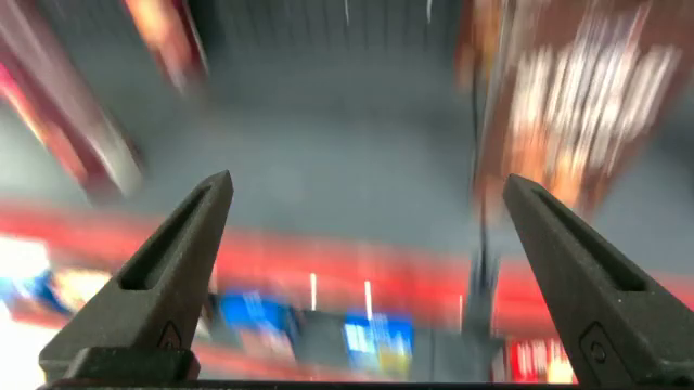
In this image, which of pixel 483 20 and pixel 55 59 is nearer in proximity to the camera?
pixel 55 59

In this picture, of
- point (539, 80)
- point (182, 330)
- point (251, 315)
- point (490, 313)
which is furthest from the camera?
point (251, 315)

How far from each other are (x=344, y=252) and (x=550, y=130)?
16.6 centimetres

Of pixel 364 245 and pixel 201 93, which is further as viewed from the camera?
pixel 201 93

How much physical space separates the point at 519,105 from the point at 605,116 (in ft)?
0.162

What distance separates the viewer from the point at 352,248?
0.912 ft

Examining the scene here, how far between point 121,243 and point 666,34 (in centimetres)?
40.5

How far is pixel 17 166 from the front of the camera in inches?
14.73

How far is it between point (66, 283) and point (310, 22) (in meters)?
0.632

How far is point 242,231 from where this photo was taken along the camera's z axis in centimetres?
29.8

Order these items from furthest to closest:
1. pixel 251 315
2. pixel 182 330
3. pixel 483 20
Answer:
1. pixel 251 315
2. pixel 483 20
3. pixel 182 330

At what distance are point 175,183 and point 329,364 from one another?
420 mm

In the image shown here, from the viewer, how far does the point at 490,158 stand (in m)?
0.247

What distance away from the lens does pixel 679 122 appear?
0.323 m

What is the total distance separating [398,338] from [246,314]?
0.230 m

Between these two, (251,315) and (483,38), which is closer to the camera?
(483,38)

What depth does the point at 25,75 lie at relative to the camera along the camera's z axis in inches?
10.32

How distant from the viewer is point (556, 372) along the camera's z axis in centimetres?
46.2

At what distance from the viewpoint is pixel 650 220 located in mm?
265

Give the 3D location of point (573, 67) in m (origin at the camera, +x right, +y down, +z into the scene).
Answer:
(0.126, -0.070, 0.194)

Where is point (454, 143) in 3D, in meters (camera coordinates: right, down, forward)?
(0.106, -0.049, 0.341)

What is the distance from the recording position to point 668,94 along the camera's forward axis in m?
0.194

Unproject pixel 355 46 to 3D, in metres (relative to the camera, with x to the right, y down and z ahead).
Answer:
(0.013, -0.188, 0.447)
